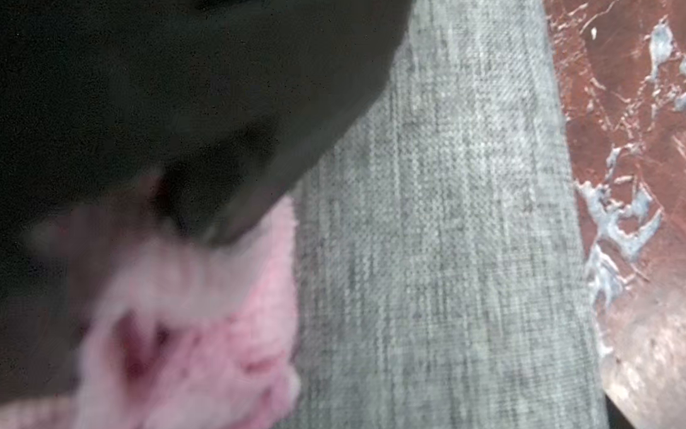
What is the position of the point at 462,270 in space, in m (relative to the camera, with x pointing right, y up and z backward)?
(0.020, -0.008, -0.069)

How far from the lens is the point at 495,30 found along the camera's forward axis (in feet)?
0.264

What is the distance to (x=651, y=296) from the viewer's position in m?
0.101

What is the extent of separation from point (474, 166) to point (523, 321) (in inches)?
1.00

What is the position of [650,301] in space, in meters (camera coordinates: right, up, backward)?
(0.080, -0.022, -0.101)

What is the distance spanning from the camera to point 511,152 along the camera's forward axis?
2.88 inches

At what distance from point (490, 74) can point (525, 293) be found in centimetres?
3.9

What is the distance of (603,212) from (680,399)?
46mm

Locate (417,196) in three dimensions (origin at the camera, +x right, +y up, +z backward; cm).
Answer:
(1.3, 0.3, -7.2)

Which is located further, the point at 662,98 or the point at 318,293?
the point at 662,98

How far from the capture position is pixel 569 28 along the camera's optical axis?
0.115 m

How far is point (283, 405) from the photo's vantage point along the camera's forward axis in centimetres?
7.5

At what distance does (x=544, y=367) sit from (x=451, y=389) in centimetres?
1.6

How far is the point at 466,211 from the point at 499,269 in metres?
0.010

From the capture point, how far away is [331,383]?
73 mm

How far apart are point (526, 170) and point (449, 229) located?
1.9 centimetres

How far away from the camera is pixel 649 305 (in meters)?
0.101

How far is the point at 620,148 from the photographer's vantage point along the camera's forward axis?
0.353ft

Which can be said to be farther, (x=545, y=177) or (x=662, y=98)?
(x=662, y=98)

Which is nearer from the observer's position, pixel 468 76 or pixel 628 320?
pixel 468 76

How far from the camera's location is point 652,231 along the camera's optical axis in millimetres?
103
